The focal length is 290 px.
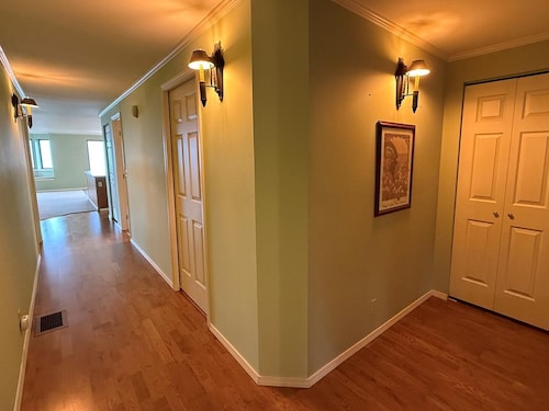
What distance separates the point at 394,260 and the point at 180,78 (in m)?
2.35

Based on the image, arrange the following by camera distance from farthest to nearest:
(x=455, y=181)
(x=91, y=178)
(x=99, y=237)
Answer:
(x=91, y=178) → (x=99, y=237) → (x=455, y=181)

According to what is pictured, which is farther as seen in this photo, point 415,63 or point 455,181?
point 455,181

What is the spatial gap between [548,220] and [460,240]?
26.6 inches

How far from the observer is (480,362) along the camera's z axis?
6.34ft

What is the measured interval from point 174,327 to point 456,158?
2.92m

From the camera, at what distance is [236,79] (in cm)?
171

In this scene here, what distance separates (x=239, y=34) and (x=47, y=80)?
318 centimetres

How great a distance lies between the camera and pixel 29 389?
198 centimetres

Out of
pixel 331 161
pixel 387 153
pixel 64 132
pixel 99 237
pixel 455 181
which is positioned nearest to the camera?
pixel 331 161

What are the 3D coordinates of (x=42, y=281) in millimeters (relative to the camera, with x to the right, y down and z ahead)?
(-2599, 846, 3533)

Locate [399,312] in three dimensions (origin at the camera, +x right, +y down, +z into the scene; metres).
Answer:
(1.10, 0.93, 2.44)

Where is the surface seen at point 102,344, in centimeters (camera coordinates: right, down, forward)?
(-130, 106, 238)

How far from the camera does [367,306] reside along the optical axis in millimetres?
2130

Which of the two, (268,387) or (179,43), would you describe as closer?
(268,387)

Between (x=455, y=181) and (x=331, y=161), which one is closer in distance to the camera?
(x=331, y=161)

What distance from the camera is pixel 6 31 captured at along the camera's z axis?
2.18 m

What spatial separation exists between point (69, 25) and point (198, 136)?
1091 mm

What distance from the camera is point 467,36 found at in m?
1.99

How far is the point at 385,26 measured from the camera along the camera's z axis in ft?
5.97

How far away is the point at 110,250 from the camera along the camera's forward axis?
14.8 feet

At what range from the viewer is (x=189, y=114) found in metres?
2.51

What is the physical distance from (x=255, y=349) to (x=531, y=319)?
7.46 ft
